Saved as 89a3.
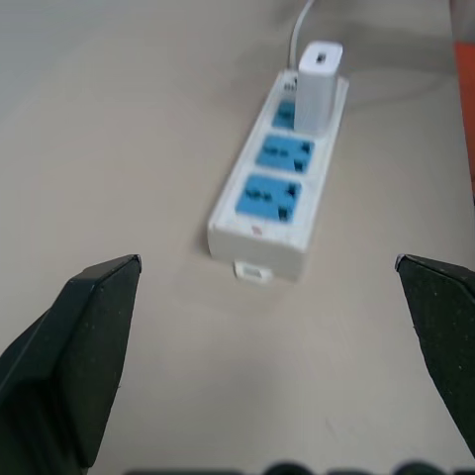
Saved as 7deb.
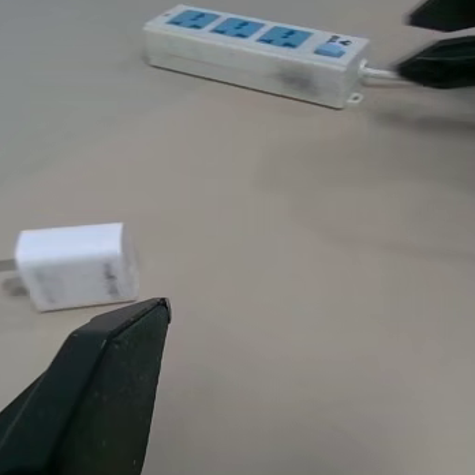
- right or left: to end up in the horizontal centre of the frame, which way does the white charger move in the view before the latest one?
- Left.
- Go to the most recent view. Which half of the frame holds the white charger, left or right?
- Left.
